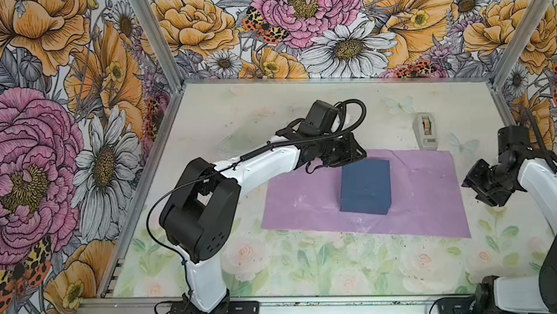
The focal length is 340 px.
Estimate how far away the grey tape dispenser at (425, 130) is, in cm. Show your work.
Edge pixels: (425, 112), (425, 149)
True size ~ 11.9 cm
Apparent size = 149 - 112 = 37 px
Depth = focal length * true size / apparent size = 340 * 11.9 / 37 = 109.4 cm
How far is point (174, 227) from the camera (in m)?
0.496
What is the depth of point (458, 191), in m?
0.965
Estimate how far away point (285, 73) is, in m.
1.272
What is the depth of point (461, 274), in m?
0.822
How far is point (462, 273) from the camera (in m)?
0.820
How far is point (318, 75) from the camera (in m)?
1.272
